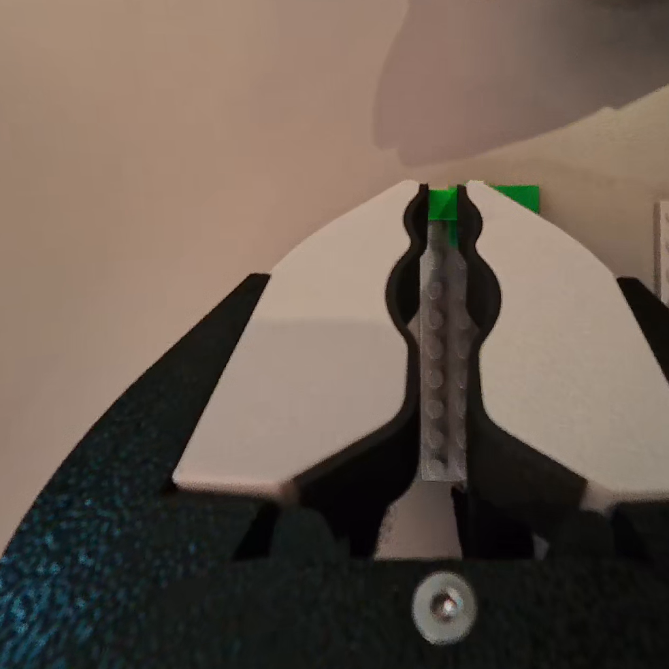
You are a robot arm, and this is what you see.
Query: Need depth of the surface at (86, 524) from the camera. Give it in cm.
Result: ~7.1 cm
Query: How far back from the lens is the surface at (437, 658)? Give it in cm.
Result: ~5.2 cm
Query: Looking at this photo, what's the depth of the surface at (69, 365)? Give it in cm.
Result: ~18.2 cm
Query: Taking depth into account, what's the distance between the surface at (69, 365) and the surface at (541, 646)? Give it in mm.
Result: ~161 mm
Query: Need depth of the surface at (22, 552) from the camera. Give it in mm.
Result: ~70 mm
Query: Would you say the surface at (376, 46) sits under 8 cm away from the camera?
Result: No
